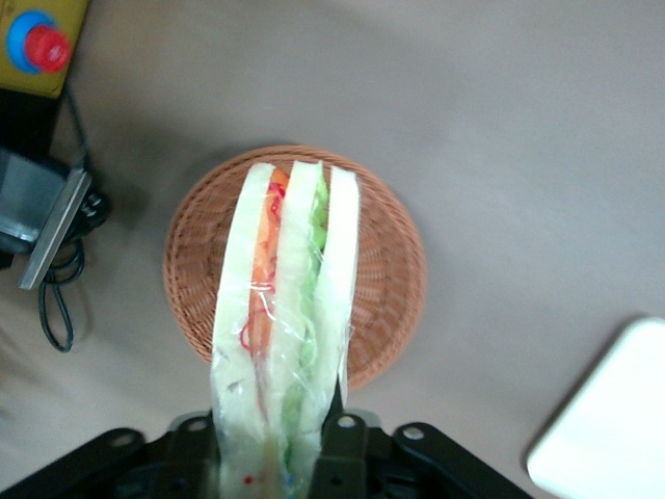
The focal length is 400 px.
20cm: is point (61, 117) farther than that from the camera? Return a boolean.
true

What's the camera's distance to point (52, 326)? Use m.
about 0.55m

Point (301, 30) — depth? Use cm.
about 44cm

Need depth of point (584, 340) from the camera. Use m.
about 0.50m

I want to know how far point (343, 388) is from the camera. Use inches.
about 6in

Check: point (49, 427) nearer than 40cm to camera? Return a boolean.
false

